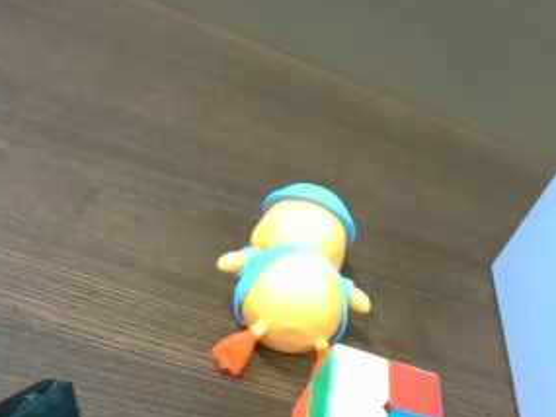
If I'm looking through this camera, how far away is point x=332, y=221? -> around 13.6 in
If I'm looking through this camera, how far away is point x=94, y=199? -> around 14.2 in
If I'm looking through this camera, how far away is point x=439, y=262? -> around 16.5 in
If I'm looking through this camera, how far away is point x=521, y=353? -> around 13.7 in
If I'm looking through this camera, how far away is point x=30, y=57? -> around 17.7 in
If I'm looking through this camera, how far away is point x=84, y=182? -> around 14.5 in
